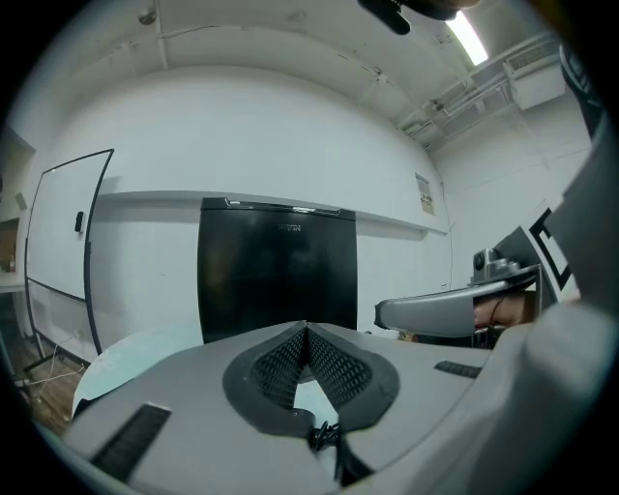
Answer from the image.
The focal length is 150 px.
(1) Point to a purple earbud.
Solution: I can't see the purple earbud here.
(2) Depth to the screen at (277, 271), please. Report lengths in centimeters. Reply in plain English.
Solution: 30.9 cm.
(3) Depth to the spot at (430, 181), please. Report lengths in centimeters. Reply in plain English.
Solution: I'd say 179.8 cm.
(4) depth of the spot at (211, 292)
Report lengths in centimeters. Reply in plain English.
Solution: Estimated at 26.0 cm.
